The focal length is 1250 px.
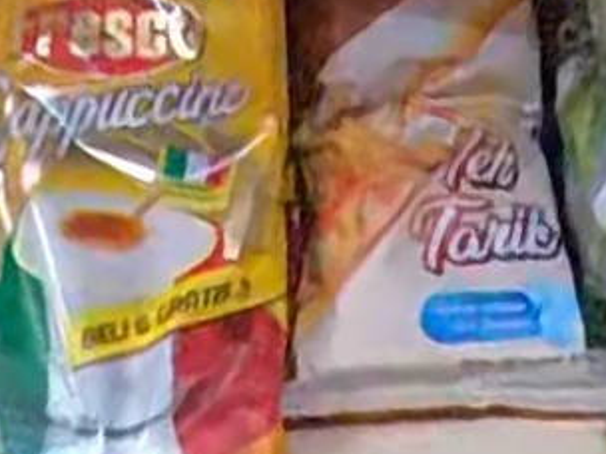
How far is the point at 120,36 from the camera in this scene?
0.461m

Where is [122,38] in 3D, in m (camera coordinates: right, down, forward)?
(-0.067, -0.070, 0.461)

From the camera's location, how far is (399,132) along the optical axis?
506 millimetres

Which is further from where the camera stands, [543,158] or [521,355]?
[543,158]

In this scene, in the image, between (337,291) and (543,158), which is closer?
(337,291)

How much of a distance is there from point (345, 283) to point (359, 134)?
0.070 metres

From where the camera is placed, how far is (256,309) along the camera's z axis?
0.452m

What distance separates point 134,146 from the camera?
46.0 cm

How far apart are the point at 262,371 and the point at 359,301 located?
4.5cm

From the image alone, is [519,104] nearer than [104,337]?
No

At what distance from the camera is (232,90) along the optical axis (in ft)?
1.529

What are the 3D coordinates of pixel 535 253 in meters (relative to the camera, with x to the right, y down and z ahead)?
(0.090, 0.010, 0.485)

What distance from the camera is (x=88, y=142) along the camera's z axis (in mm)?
459

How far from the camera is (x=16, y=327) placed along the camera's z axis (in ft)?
1.452

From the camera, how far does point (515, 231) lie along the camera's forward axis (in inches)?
19.23

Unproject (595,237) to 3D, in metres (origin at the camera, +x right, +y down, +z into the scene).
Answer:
(0.113, 0.004, 0.486)

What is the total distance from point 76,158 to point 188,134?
0.042 m

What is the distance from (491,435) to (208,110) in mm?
159

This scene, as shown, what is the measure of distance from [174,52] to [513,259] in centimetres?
15.0

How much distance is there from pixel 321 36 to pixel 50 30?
10.8 centimetres

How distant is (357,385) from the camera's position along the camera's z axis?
467 mm
